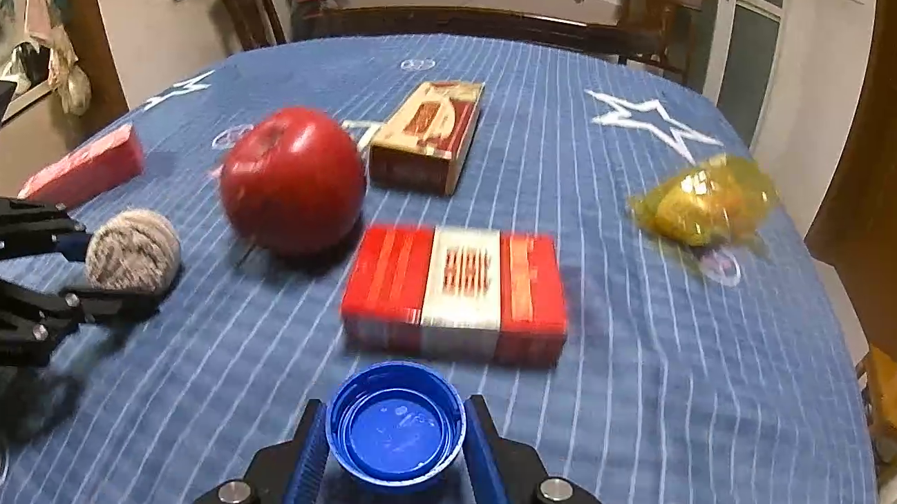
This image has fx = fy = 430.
If the robot kept only the right half of the image, would the yellow wrapper still be visible?
yes

In a swap of the blue bottle cap located at <394, 428> and the yellow wrapper, is the blue bottle cap located at <394, 428>'s trip across the image toward the right or left?
right

For a loop over y counting up from 0 in top-left-origin pixel coordinates, which is reached first, the blue bottle cap located at <394, 428> or the yellow wrapper?
the yellow wrapper

Would a student be correct in claiming the camera is closer to the yellow wrapper than to the blue bottle cap located at <394, 428>?
no

For the blue bottle cap located at <394, 428> and the yellow wrapper to be equally far from the camera by moving only the yellow wrapper, should the yellow wrapper go away from the camera or toward the camera?
toward the camera

